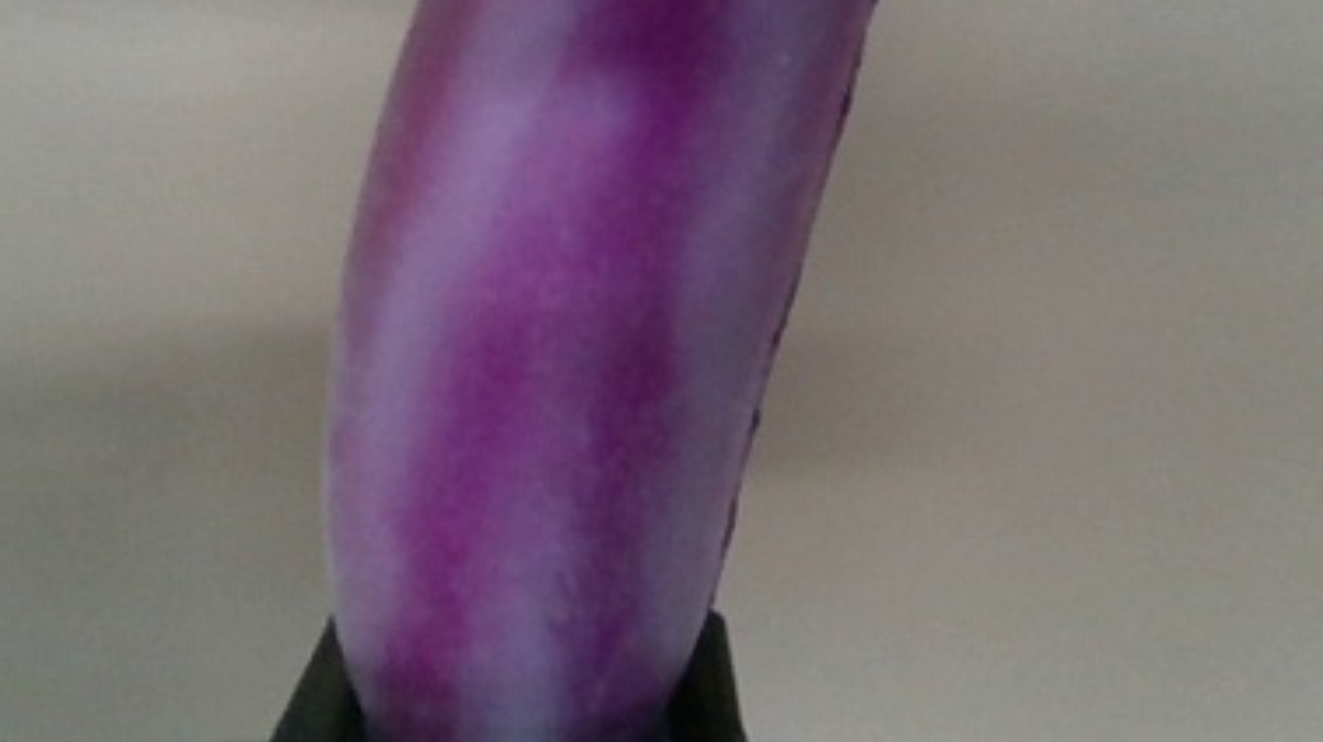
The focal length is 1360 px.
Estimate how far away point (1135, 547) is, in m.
0.26
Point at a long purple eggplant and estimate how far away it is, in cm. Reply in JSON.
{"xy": [624, 75], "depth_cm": 10.9}
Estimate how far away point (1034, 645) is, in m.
0.27
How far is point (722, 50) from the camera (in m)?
0.11
